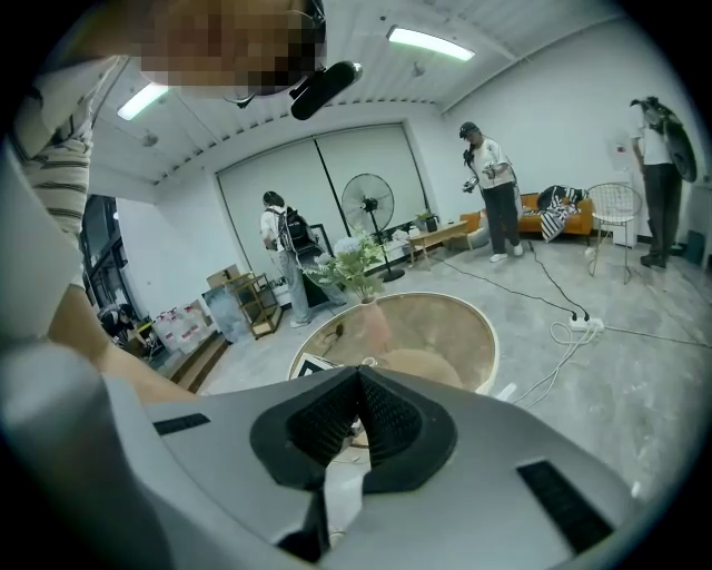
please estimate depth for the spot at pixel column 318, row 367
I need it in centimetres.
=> 18.5 centimetres
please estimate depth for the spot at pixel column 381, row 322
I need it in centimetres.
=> 46.0 centimetres
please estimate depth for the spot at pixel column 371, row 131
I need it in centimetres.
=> 239.4 centimetres
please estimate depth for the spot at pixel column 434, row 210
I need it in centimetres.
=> 289.0 centimetres
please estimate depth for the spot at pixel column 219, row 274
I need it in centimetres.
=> 205.8 centimetres
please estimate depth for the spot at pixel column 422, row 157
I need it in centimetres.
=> 251.4 centimetres
